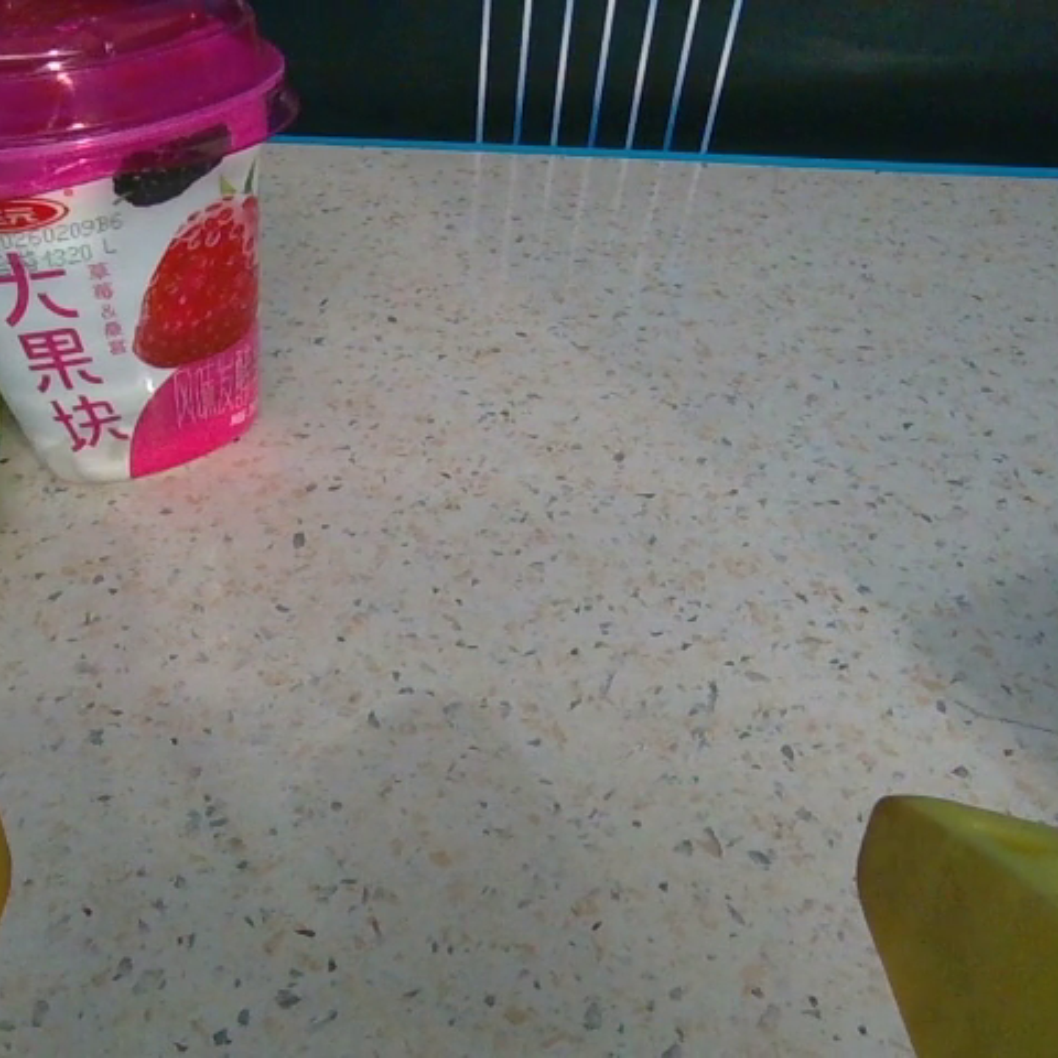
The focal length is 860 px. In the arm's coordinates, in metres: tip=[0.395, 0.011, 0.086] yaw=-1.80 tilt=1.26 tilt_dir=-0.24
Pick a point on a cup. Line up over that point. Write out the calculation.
Cup: pixel (65, 265)
Going straight down, the gripper lands at: (414, 1039)
Gap right in the picture ≈ -0.078 m
Gap up in the picture ≈ 0.126 m
Picture right, in the arm's axes = (cos(yaw), sin(yaw)) = (cos(-1.80), sin(-1.80)) = (-0.227, -0.974)
Picture up, in the arm's axes = (-sin(yaw), cos(yaw)) = (0.974, -0.227)
Move = gap right × picture right + gap up × picture up = -0.078 × (-0.227, -0.974) + 0.126 × (0.974, -0.227) = (0.140, 0.047) m
Goal = tip + move = (0.395, 0.011) + (0.140, 0.047) = (0.535, 0.058) m
Length of the move = √(0.140² + 0.047²) = 0.148 m
Lined up already (within 0.02 m)? 0.148 ≥ 0.02, so no
